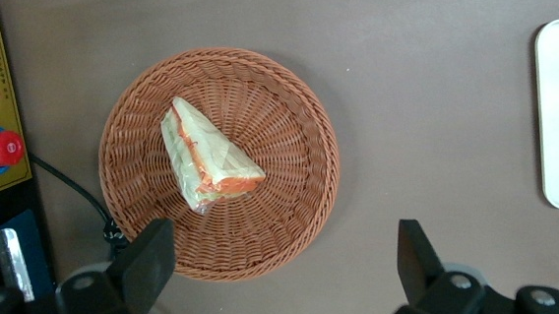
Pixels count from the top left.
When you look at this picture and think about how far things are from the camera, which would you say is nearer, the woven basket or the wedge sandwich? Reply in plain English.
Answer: The wedge sandwich sits closer.
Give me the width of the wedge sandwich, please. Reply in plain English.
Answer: The wedge sandwich: about 0.074 m.
